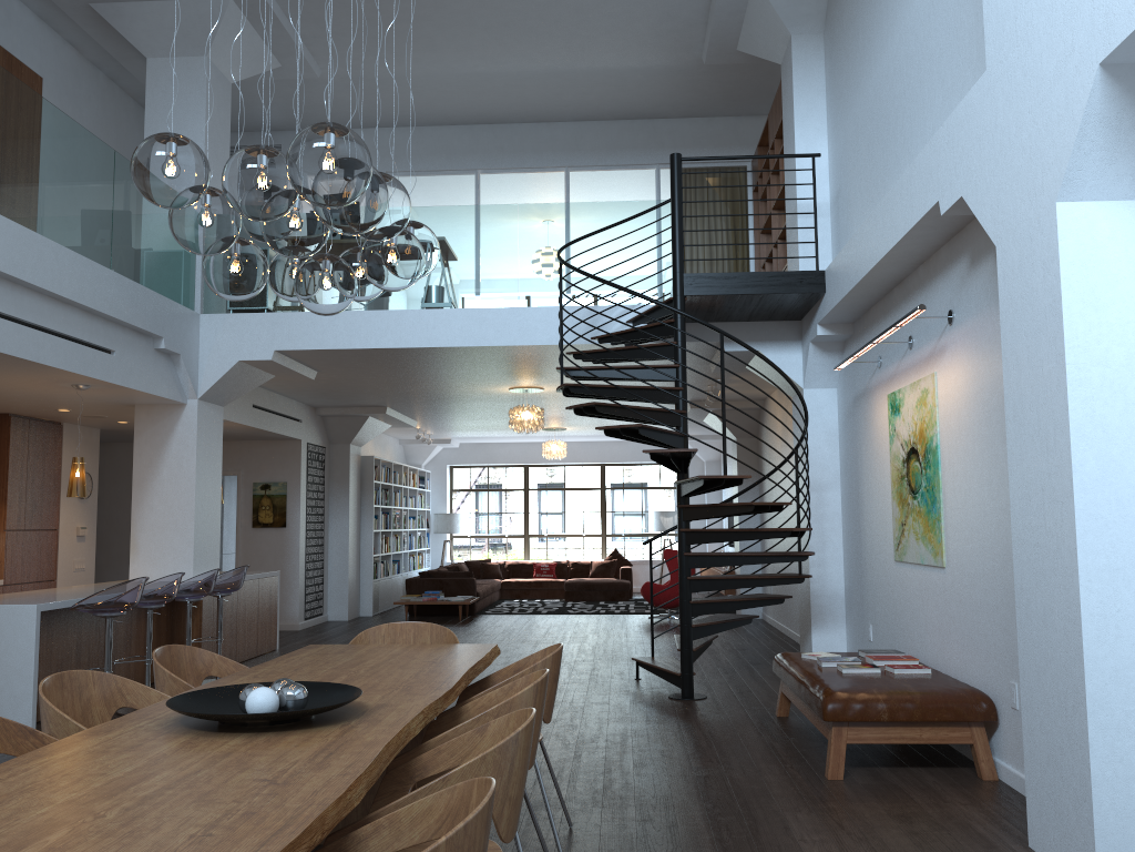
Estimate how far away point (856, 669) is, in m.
5.876
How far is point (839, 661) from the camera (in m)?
6.138
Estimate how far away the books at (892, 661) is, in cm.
618.1
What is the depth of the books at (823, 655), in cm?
647.8
